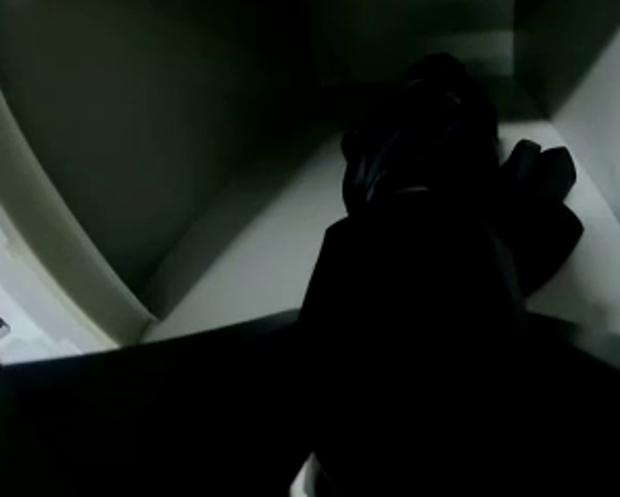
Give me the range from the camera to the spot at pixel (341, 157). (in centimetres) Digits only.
26.1
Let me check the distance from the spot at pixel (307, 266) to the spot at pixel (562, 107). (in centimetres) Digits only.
23.5
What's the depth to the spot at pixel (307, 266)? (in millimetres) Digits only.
184
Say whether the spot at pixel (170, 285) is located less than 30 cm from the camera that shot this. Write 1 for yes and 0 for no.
1
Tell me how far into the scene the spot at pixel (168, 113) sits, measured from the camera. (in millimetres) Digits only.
202
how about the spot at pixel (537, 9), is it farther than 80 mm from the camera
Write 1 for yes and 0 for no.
1
